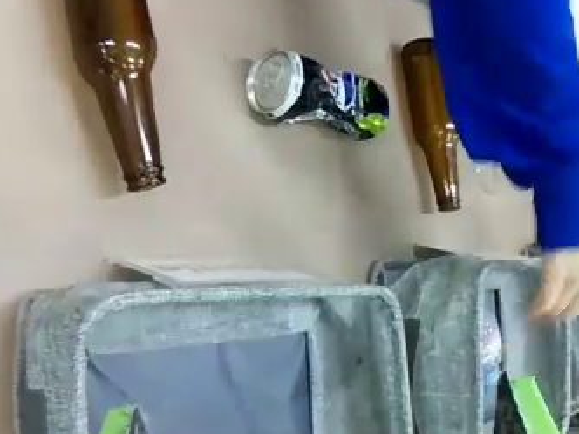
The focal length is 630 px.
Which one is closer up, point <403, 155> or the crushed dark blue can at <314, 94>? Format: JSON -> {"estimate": "crushed dark blue can at <314, 94>"}
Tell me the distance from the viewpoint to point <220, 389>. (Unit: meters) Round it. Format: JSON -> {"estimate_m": 0.44}
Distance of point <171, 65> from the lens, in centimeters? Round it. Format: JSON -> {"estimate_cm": 46}
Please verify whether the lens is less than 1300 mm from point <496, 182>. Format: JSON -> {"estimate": true}
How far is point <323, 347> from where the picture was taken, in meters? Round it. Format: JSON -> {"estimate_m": 0.51}
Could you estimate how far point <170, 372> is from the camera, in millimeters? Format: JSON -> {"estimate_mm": 407}
